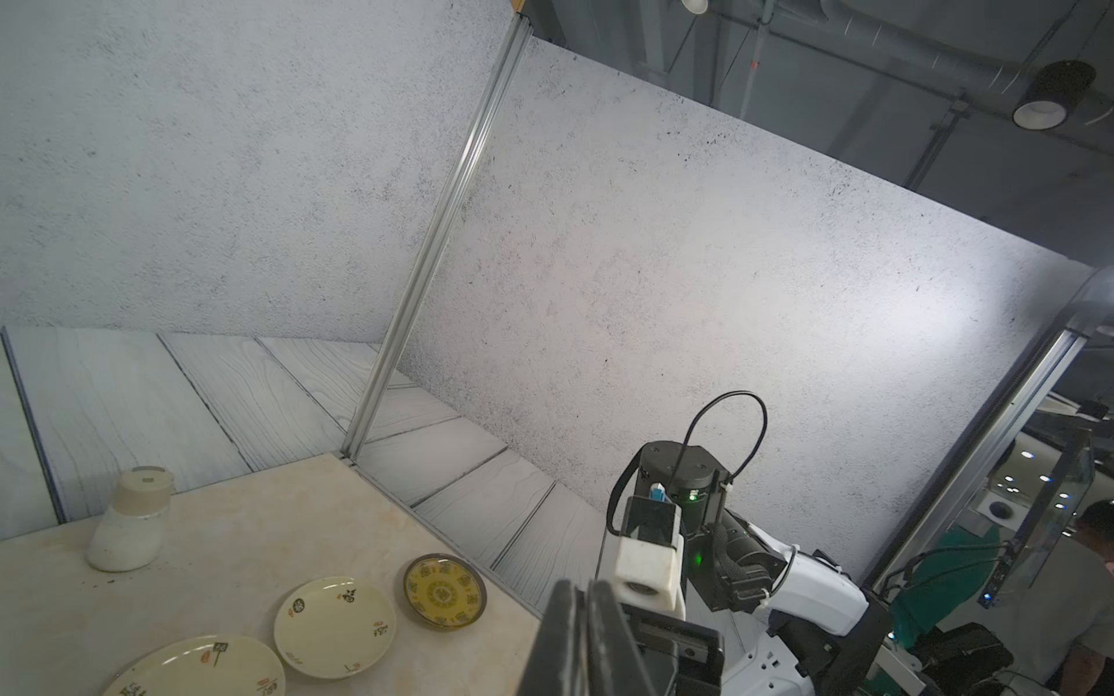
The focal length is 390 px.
Operator: If this image were split down the middle into two tiles, which tile would hold the cream plate at x=334, y=622, left or right?
(A) right
(B) left
Robot: (B) left
Operator: If the image were mistakenly rotated 180 degrees, which side of centre would the cream plate at x=334, y=622 land on, right or left?
(A) left
(B) right
Robot: (B) right
